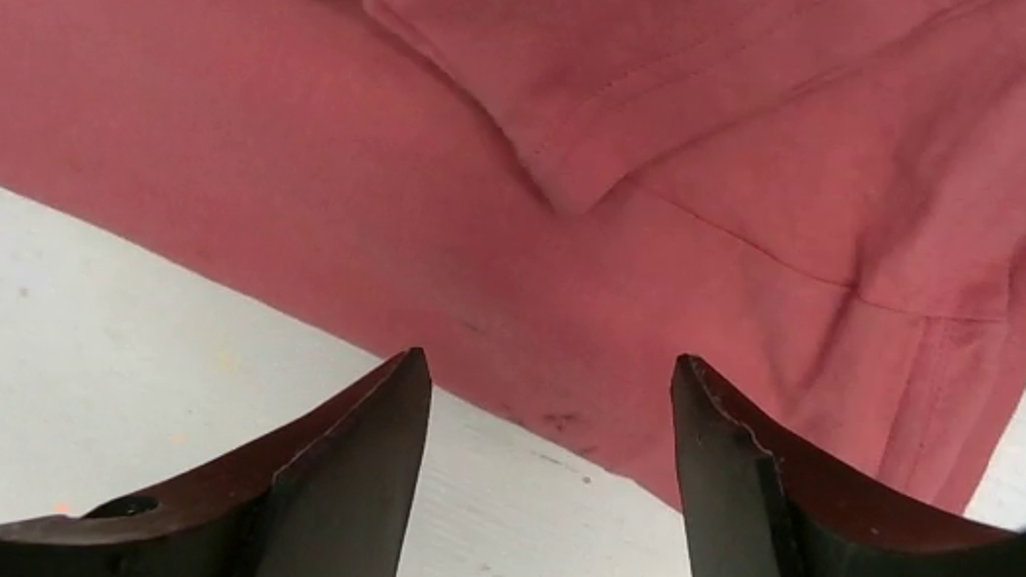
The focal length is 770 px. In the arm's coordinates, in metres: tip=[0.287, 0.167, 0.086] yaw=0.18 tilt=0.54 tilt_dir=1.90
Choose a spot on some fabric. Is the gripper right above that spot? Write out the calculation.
Fabric: pixel (556, 99)
Going straight down, the gripper lands at: (577, 276)
Gap right in the image ≈ -0.005 m
Gap up in the image ≈ 0.047 m
Image right, in the arm's axes = (cos(yaw), sin(yaw)) = (cos(0.18), sin(0.18)) = (0.984, 0.179)
Image up, in the arm's axes = (-sin(yaw), cos(yaw)) = (-0.179, 0.984)
Move = gap right × image right + gap up × image up = -0.005 × (0.984, 0.179) + 0.047 × (-0.179, 0.984) = (-0.013, 0.045) m
Goal = tip + move = (0.287, 0.167) + (-0.013, 0.045) = (0.274, 0.212) m
Distance to move = √((-0.013)² + 0.045²) = 0.047 m
Lined up (within 0.02 m)? 0.047 ≥ 0.02, so no
